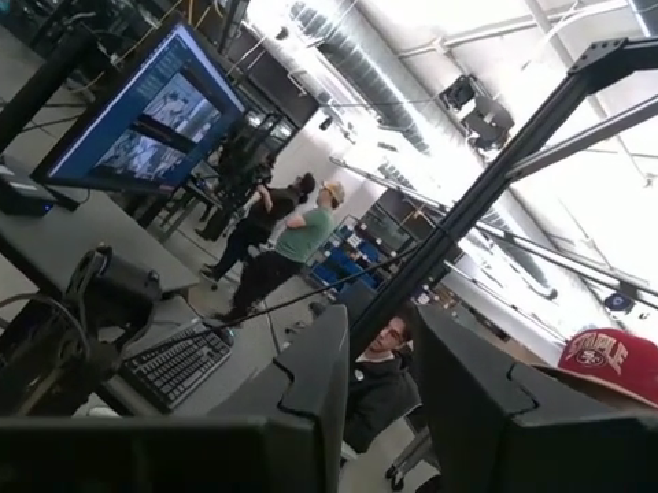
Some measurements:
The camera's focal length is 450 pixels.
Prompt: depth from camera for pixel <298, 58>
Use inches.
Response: 194.4 inches

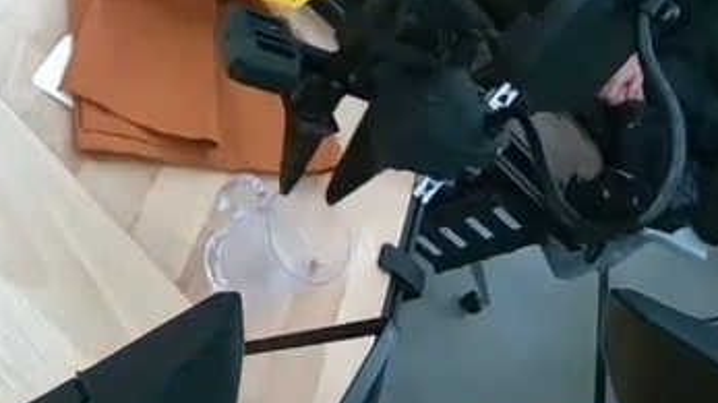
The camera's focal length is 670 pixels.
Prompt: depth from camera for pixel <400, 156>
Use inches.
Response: 13.0 inches

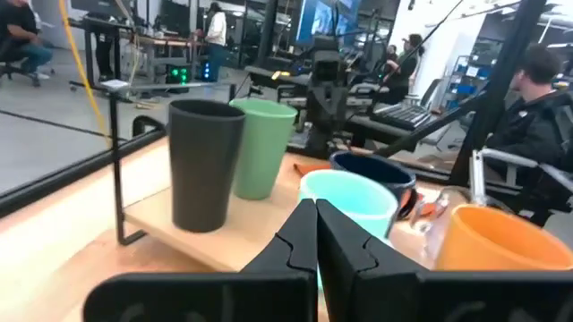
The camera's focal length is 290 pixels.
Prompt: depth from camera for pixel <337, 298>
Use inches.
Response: 3.0 inches

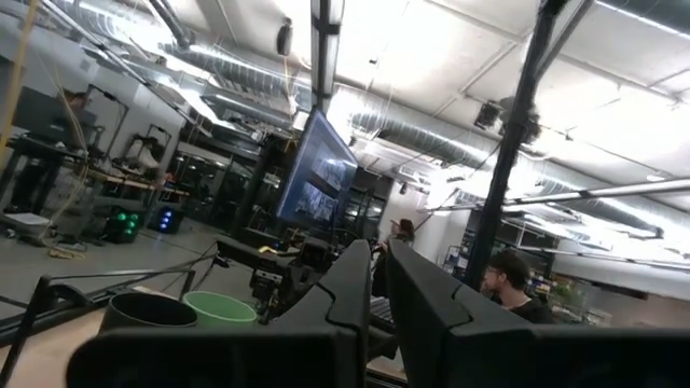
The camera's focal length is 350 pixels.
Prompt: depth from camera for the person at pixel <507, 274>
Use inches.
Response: 77.3 inches

